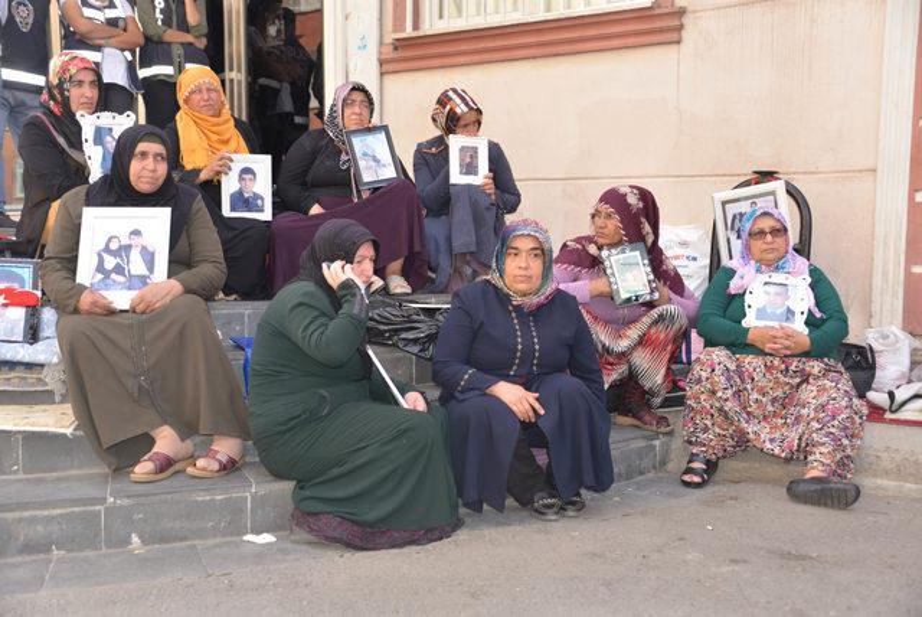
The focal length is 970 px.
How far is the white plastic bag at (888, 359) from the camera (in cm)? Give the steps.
Edges: (890, 325), (890, 390)
Real size ≈ 37.0 cm
Size in the image = 390 - 325 = 65 px
Depth = focal length · real size / size in the image = 970 · 37.0 / 65 = 552.2 cm
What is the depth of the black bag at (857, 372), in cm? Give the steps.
Edges: (844, 342), (869, 390)
Real size ≈ 30.7 cm
Size in the image = √((869 - 844)² + (390 - 342)²) = 54 px
Depth = focal length · real size / size in the image = 970 · 30.7 / 54 = 551.5 cm
